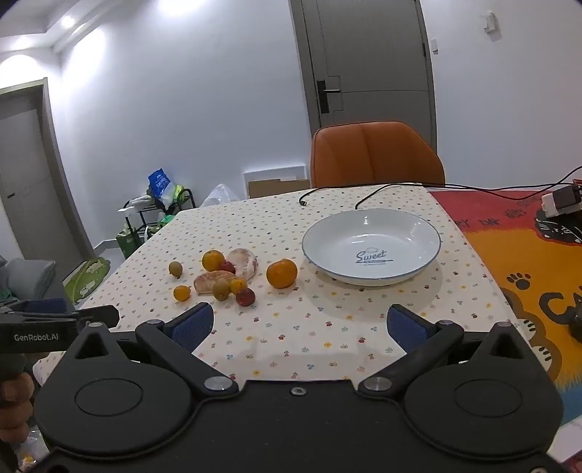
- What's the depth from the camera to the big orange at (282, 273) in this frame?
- About 36.4 cm.
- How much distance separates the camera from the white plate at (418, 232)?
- About 40.6 cm.
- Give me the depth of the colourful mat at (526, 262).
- About 32.2 cm.
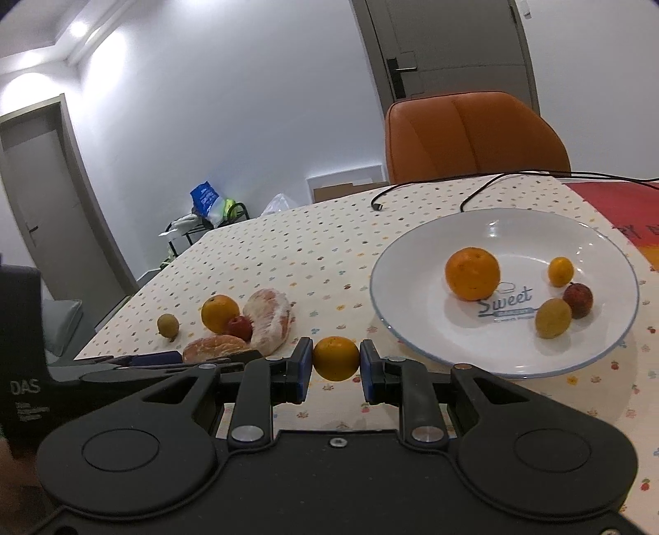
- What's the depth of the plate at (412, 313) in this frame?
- About 21.7 cm.
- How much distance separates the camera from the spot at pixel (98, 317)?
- About 206.9 cm.
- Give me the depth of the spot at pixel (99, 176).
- About 201.0 cm.
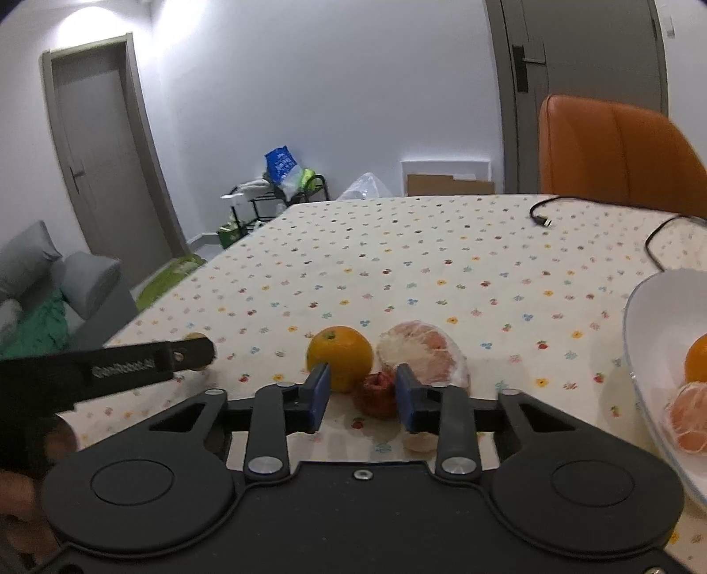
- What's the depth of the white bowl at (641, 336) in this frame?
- About 13.5 cm.
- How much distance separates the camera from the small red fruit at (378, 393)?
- About 16.2 cm.
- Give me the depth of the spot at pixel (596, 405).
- About 13.8 cm.
